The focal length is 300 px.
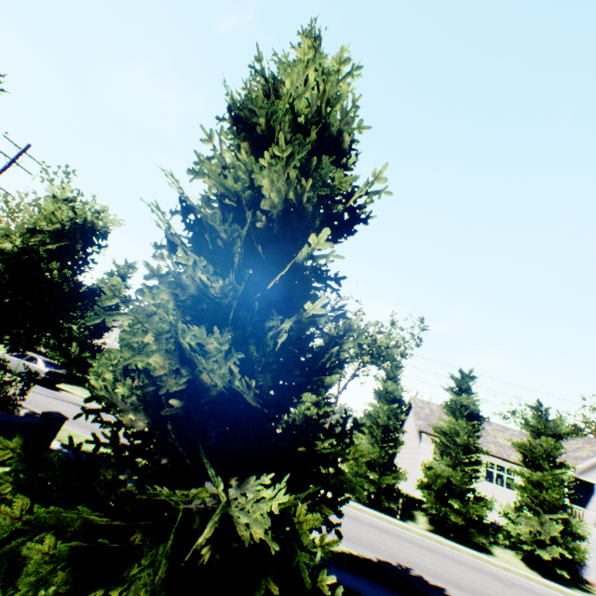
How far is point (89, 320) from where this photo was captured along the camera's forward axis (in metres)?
4.50

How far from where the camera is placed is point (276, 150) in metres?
4.25

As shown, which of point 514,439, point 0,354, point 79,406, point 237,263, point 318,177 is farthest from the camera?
point 514,439

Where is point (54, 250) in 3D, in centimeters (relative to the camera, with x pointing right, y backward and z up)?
(-577, -706, 111)

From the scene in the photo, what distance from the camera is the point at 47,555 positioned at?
271 cm

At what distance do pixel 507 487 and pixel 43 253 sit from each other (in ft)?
140

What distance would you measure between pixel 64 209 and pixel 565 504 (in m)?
30.5

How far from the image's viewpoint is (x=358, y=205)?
5.57 m

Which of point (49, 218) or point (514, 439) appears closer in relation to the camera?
point (49, 218)

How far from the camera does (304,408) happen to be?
23031 mm

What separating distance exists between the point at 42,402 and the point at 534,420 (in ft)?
103

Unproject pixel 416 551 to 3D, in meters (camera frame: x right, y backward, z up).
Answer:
(5.00, -12.55, -10.68)

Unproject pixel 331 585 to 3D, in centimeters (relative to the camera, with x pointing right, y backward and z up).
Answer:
(68, -615, -593)

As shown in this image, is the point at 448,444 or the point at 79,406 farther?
the point at 448,444

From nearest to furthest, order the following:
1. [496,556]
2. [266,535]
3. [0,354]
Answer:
[266,535] < [496,556] < [0,354]

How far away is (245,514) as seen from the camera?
3.12 meters

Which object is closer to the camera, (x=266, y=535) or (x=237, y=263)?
(x=266, y=535)

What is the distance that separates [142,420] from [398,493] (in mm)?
22712

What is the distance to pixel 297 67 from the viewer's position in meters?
5.29

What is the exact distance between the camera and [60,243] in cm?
705

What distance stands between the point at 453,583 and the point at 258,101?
48.3 ft

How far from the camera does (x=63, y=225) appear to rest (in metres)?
7.18

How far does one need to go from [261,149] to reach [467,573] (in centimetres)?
1714
